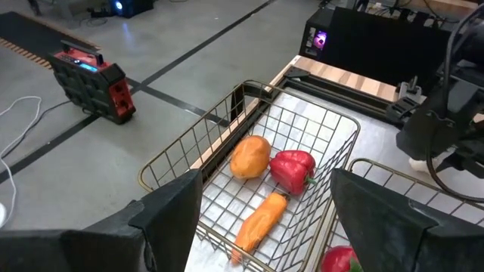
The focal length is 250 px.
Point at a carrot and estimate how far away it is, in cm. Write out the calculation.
Position in the image: (257, 220)
Endpoints: (231, 257), (283, 194)
Apparent size = √((283 − 231)² + (257 − 194)²) = 82 px
Real size ≈ 12.1 cm
Distance from the camera = focal length × real size ÷ apparent size = 250 × 12.1 ÷ 82 = 36.9 cm
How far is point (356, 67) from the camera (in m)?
1.636
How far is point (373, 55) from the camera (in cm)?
155.5
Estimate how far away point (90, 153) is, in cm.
150.5
